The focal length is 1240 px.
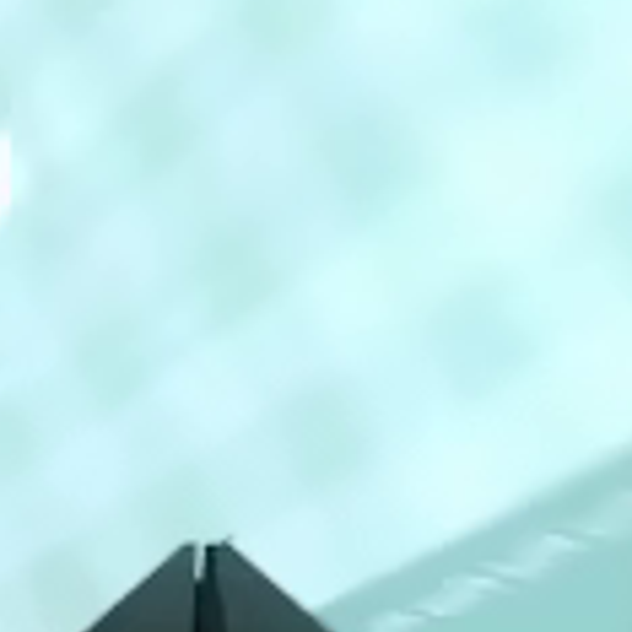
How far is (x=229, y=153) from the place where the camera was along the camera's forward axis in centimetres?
52.8

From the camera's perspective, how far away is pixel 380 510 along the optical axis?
1.608 feet

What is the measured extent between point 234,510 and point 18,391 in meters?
0.130

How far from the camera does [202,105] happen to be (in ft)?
1.757

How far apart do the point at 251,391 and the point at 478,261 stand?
11.1 centimetres

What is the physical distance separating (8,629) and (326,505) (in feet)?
0.602

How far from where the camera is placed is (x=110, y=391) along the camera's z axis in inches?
21.79

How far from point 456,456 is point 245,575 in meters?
0.306

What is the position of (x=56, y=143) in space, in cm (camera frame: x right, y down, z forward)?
(-12.1, -8.1, 57.3)

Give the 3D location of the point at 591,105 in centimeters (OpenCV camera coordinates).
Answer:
(9.8, -7.6, 46.0)

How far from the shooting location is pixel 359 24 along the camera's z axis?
1.646 ft

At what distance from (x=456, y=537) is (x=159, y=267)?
0.175 metres

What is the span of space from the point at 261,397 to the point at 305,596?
84 millimetres

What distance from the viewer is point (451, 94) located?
484mm

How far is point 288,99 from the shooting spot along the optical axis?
20.29 inches

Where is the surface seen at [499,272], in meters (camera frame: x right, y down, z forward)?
(0.068, -0.016, 0.473)

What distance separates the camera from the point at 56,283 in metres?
0.571

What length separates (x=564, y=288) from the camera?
462 mm
